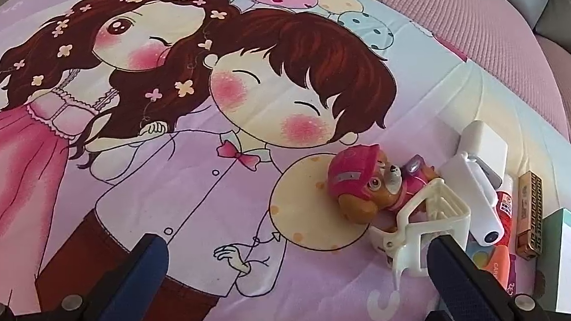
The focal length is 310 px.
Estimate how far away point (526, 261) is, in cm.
18.7
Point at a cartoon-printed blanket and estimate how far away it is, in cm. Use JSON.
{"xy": [178, 86], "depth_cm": 18.9}
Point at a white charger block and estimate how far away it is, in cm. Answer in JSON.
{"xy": [485, 147], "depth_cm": 20.3}
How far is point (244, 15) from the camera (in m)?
0.236
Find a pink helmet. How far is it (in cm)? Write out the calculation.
Position in the image: (351, 167)
Edge pixels: (351, 194), (355, 146)
Size in the image = sqrt((355 - 351)^2 + (194 - 146)^2) = 48 px
Real size ≈ 2.6 cm
Depth = focal length * real size / size in the image = 310 * 2.6 / 48 = 16.8 cm
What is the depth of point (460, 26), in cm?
37.5
